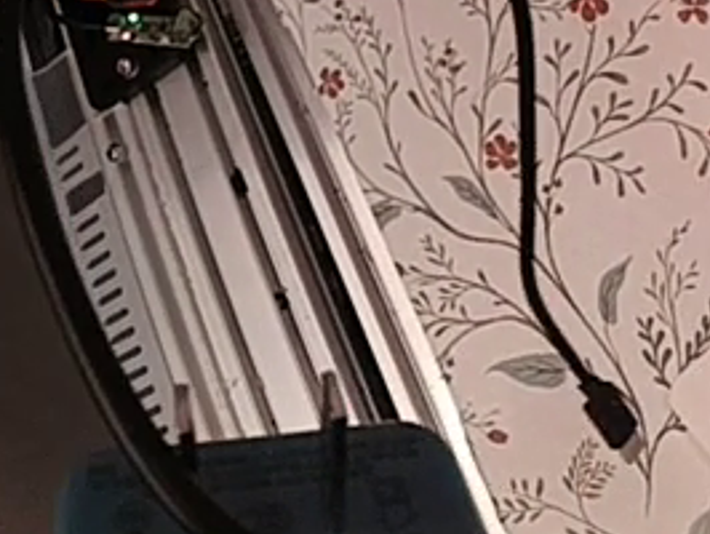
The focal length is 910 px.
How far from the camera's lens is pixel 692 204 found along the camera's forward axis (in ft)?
1.160

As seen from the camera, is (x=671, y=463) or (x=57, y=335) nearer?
(x=671, y=463)

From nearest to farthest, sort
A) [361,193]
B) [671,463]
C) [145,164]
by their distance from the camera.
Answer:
[671,463] → [361,193] → [145,164]

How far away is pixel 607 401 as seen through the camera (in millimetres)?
362

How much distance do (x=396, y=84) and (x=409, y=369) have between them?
0.130 m

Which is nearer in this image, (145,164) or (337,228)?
(337,228)

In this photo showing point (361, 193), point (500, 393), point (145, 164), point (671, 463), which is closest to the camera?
point (671, 463)

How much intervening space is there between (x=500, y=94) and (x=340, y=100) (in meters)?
0.079

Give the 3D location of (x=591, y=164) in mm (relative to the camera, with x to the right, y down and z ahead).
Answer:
(99, -41, 373)

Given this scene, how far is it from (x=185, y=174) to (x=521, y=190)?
17.7 centimetres

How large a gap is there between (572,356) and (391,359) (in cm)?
8.2

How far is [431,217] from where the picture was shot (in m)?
0.402

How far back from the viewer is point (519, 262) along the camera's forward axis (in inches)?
15.12

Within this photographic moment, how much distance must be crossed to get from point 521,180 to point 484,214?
22 mm

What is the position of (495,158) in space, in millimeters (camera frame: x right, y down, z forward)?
(61, -46, 391)

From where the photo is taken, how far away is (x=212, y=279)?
0.450m

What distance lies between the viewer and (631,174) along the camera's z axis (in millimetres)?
365

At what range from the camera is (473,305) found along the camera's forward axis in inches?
15.42

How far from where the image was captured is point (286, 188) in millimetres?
437

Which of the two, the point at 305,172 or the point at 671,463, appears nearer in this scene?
the point at 671,463

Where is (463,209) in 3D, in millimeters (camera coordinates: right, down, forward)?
(47, -25, 397)

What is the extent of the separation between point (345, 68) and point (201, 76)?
84 millimetres

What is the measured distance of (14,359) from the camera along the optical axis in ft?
1.661
